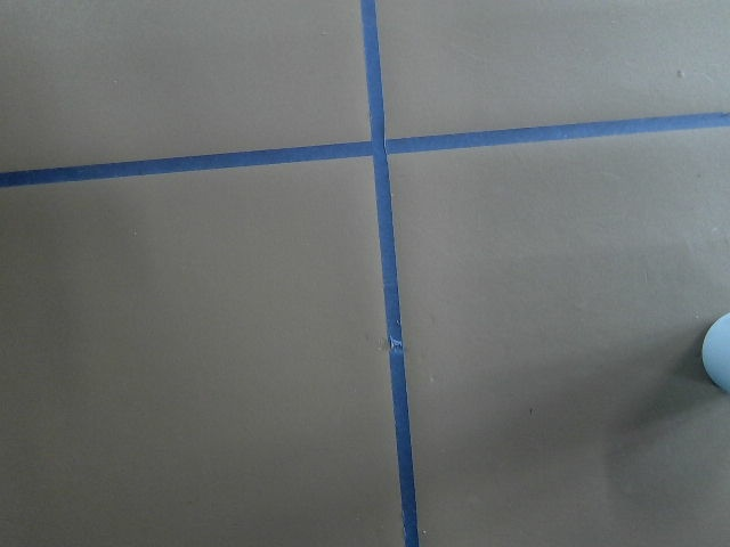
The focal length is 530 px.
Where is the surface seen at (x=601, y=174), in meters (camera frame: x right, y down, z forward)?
(0.161, -0.069, 0.361)

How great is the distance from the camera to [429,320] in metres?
0.365

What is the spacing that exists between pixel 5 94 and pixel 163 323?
19.1cm

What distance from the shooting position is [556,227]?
362 mm

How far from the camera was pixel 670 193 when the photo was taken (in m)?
0.361

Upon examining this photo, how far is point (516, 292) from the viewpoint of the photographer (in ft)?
1.194

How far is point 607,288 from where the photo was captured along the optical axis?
36.3 cm

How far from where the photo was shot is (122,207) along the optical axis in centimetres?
36.4

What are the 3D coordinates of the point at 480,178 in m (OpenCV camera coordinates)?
(0.079, -0.067, 0.362)

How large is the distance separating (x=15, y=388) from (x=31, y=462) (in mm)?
53

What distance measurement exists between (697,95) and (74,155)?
1.401 ft

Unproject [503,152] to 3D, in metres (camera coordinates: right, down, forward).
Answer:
(0.094, -0.085, 0.361)

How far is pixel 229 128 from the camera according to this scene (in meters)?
0.362

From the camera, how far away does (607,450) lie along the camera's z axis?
36.7 cm

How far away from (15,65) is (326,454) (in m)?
0.343

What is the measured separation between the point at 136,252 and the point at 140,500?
0.570ft

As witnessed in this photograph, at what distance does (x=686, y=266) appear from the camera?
0.362m

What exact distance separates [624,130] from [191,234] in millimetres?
304
